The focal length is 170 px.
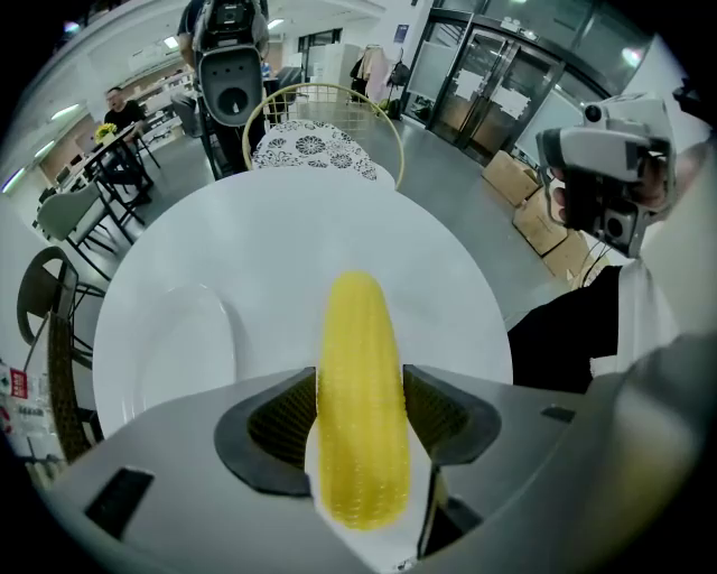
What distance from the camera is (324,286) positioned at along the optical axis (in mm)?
155

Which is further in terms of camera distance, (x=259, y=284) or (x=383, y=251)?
(x=383, y=251)

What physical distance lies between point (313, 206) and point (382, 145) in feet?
8.400

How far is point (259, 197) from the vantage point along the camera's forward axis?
187 millimetres

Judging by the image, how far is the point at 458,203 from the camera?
1627mm

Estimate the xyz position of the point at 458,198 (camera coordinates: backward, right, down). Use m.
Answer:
(-1.667, 1.105, -0.986)

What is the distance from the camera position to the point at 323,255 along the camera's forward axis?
0.556 feet

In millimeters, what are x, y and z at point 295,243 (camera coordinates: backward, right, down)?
(-169, -71, -43)

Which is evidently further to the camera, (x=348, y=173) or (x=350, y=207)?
(x=348, y=173)

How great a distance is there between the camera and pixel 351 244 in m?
0.181

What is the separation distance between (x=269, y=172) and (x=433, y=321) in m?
0.301

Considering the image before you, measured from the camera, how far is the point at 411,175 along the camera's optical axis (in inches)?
66.46

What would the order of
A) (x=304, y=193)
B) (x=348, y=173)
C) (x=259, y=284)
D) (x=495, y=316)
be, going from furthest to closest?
(x=348, y=173), (x=304, y=193), (x=495, y=316), (x=259, y=284)

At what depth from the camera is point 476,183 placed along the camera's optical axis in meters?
1.992

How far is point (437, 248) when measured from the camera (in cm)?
20.2

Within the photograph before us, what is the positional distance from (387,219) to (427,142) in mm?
3388

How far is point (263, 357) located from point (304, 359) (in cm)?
3.3
